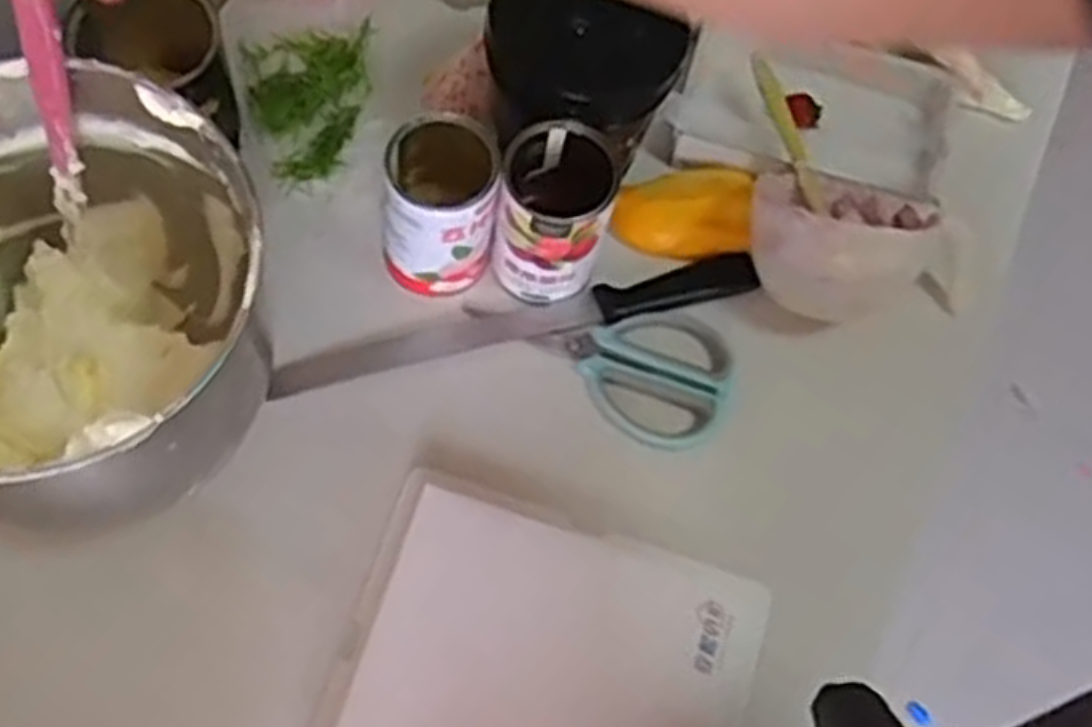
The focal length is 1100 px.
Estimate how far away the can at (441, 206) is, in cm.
71.8
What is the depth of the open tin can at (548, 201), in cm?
72.3
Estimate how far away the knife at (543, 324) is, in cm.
75.3
